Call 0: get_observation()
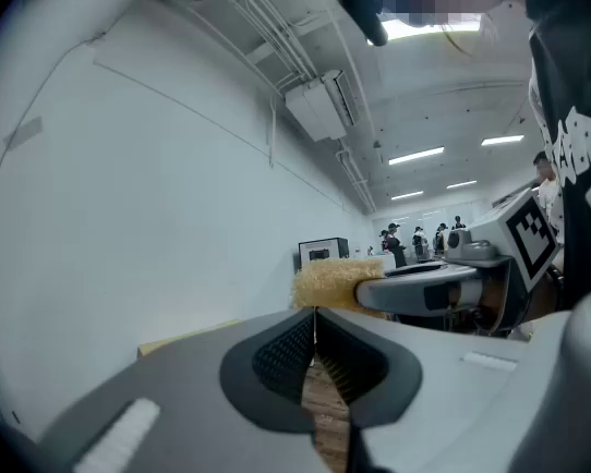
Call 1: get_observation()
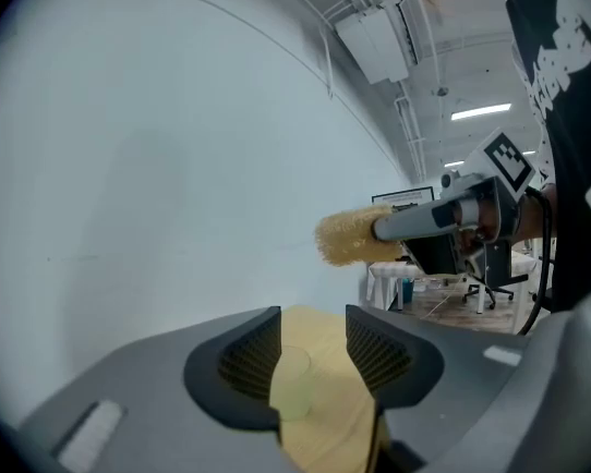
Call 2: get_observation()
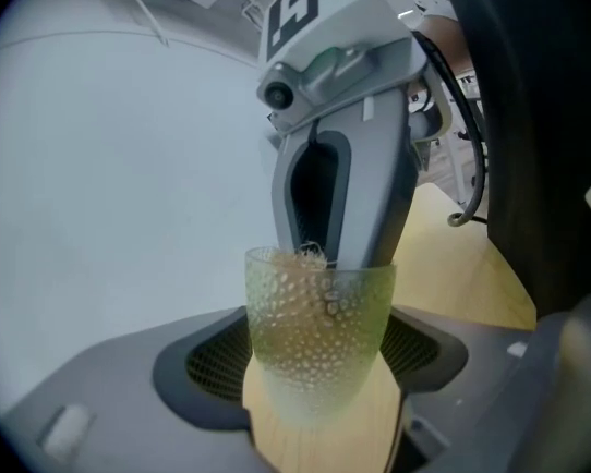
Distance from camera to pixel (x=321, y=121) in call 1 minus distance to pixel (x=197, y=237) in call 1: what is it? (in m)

Around 0.47m, I think.

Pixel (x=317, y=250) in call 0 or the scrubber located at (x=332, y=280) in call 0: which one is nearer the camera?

The nearer one is the scrubber located at (x=332, y=280) in call 0.

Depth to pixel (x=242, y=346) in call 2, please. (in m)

0.07m from the camera.

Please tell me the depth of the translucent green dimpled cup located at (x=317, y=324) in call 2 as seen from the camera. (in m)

I'd say 0.06m.

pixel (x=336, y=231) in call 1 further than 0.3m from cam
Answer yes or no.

no

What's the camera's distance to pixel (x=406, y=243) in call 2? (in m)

Approximately 0.30m.

